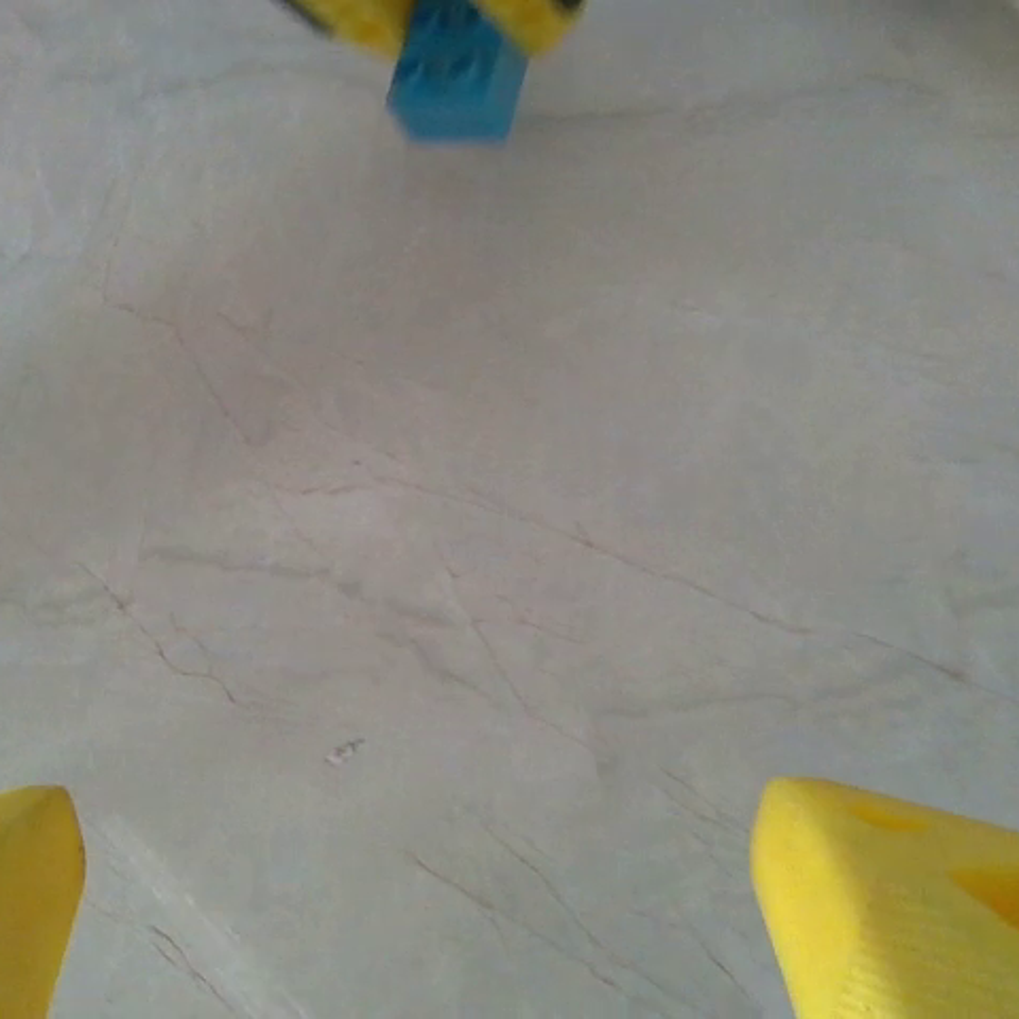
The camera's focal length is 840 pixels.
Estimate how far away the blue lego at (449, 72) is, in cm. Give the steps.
True size ≈ 3.5 cm
Endpoints: (399, 60), (519, 90)
Apparent size = √((519 - 399)² + (90 - 60)²) = 124 px
Distance from the camera = focal length · true size / apparent size = 840 · 3.5 / 124 = 23.7 cm
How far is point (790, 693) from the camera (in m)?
0.213
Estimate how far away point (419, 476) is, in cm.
25.8
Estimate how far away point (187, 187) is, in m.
0.321
